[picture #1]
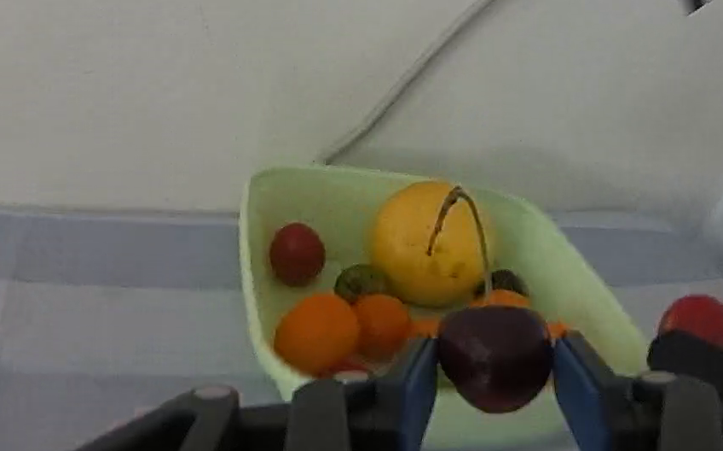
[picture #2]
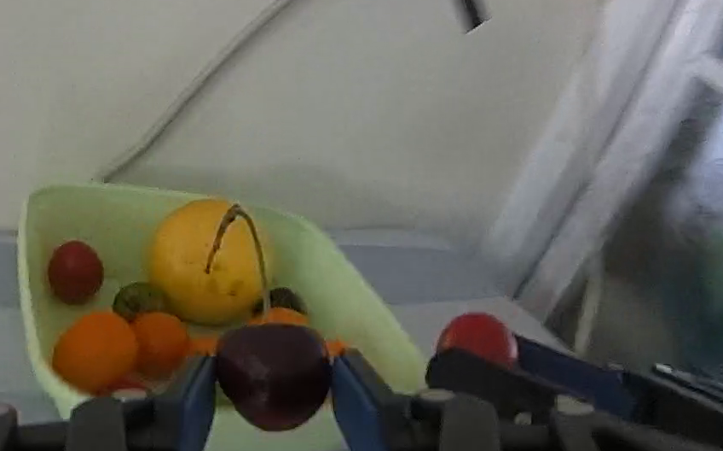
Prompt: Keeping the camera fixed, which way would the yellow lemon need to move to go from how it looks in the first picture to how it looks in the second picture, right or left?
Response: left

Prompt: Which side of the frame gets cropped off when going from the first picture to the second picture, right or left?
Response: left

